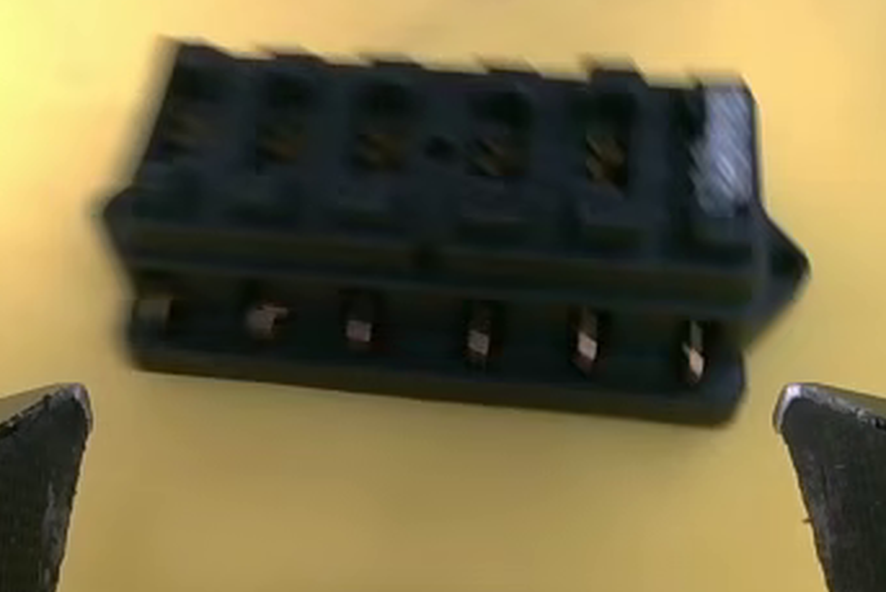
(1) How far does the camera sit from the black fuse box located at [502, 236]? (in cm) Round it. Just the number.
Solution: 14
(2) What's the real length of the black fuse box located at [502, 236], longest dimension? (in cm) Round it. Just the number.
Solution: 11
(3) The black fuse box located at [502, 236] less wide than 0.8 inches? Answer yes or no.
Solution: no
